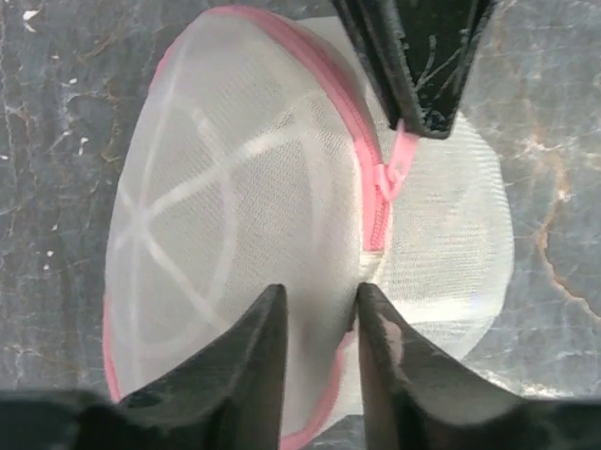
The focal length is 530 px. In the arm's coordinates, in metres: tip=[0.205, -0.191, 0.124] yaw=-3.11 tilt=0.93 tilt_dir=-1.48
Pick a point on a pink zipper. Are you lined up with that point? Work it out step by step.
Pink zipper: at (382, 174)
Going straight down, the gripper lands at: (321, 295)
Offset right in the image ≈ 0.018 m
Offset up in the image ≈ 0.033 m
Image right, in the arm's axes = (cos(yaw), sin(yaw)) = (cos(-3.11), sin(-3.11)) = (-1.000, -0.032)
Image up, in the arm's axes = (-sin(yaw), cos(yaw)) = (0.032, -1.000)
Move = offset right × image right + offset up × image up = 0.018 × (-1.000, -0.032) + 0.033 × (0.032, -1.000) = (-0.017, -0.034) m
Goal = tip + move = (0.205, -0.191) + (-0.017, -0.034) = (0.188, -0.225) m
Length of the move = √((-0.017)² + (-0.034)²) = 0.038 m
Lined up (within 0.02 m)? 0.038 ≥ 0.02, so no
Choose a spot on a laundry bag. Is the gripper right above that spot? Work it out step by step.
Laundry bag: at (282, 191)
Going straight down, the gripper lands at: (321, 295)
Offset right in the image ≈ -0.011 m
Offset up in the image ≈ 0.029 m
Image right, in the arm's axes = (cos(yaw), sin(yaw)) = (cos(-3.11), sin(-3.11)) = (-1.000, -0.032)
Image up, in the arm's axes = (-sin(yaw), cos(yaw)) = (0.032, -1.000)
Move = offset right × image right + offset up × image up = -0.011 × (-1.000, -0.032) + 0.029 × (0.032, -1.000) = (0.012, -0.029) m
Goal = tip + move = (0.205, -0.191) + (0.012, -0.029) = (0.217, -0.220) m
Length of the move = √(0.012² + (-0.029)²) = 0.031 m
Lined up (within 0.02 m)? 0.031 ≥ 0.02, so no
